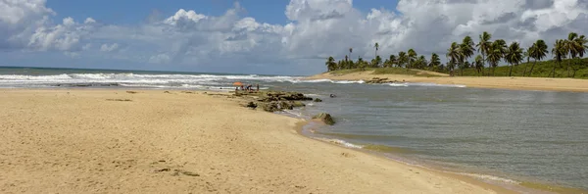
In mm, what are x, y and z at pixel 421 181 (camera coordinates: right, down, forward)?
(2831, 1877, 9359)

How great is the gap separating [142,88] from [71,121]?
34.8 meters

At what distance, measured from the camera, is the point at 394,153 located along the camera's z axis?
13211 millimetres

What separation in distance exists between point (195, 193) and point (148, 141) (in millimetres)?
5212

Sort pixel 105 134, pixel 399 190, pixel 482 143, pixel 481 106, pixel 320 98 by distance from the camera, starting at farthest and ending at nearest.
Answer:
1. pixel 320 98
2. pixel 481 106
3. pixel 482 143
4. pixel 105 134
5. pixel 399 190

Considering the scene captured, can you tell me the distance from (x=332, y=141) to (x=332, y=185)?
668 cm

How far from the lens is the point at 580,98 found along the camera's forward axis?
131 feet

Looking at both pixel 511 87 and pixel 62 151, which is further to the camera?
pixel 511 87

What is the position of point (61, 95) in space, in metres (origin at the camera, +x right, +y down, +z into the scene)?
(-15.51, -0.10, 28.17)

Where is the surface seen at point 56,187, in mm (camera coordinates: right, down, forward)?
(-4012, 1530, 7137)

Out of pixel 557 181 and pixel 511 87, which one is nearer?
pixel 557 181

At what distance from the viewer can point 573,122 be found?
68.5ft

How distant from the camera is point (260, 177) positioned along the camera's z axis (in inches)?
348

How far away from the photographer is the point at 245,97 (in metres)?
35.3

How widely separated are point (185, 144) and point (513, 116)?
19.8 meters

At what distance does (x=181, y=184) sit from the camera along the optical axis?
7836 mm

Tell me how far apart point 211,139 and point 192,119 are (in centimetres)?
553

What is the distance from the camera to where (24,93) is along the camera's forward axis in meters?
30.3

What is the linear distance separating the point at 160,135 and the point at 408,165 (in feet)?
24.7

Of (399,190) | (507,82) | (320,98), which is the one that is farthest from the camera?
(507,82)

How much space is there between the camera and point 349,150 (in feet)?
43.2

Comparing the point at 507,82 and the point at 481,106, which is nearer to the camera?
the point at 481,106

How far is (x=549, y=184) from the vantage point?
959cm
